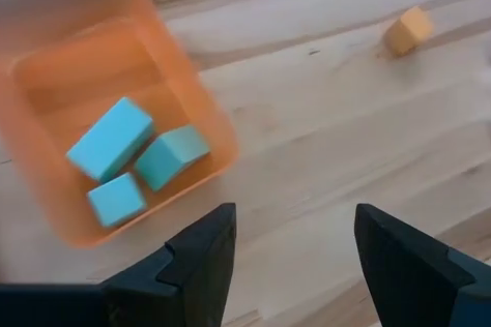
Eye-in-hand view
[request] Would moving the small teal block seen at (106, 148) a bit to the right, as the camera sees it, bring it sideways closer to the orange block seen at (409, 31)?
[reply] yes
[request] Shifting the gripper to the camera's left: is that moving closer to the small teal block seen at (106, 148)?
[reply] yes
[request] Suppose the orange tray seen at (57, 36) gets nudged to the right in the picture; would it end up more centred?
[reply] yes
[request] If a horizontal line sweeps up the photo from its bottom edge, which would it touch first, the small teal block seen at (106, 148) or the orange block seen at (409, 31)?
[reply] the small teal block
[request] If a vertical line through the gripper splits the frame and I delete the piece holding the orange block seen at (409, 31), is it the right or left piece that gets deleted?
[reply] right
